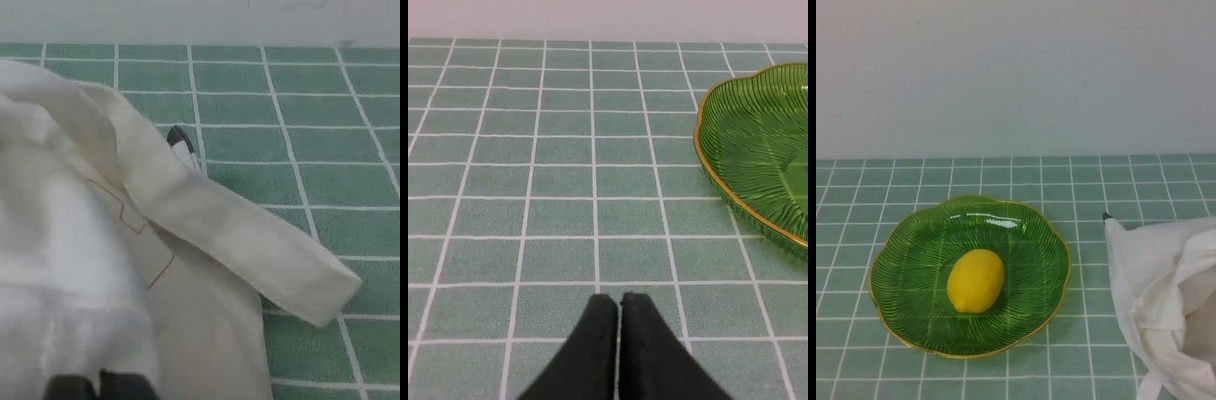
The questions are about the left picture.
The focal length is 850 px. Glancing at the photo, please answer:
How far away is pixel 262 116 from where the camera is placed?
541mm

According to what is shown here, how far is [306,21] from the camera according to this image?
0.612m

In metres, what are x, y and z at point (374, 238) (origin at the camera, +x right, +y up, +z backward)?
(0.086, -0.020, -0.451)

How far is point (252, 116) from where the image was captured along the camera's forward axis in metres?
0.540

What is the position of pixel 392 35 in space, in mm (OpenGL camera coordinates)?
(131, 114, -628)

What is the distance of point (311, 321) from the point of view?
0.372m

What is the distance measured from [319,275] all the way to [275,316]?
0.133 ft

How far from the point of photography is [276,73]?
588 mm

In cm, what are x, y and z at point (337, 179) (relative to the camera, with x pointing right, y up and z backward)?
(7.4, 1.1, -49.1)

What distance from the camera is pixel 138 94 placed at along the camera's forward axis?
546 mm

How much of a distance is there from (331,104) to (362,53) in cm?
7.9

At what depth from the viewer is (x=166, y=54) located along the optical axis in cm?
59.2

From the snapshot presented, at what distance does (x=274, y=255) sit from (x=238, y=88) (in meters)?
0.230

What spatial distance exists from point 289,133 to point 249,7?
0.118 metres

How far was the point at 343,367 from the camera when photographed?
14.69 inches

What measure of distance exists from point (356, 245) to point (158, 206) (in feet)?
0.442

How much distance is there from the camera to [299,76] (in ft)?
1.920
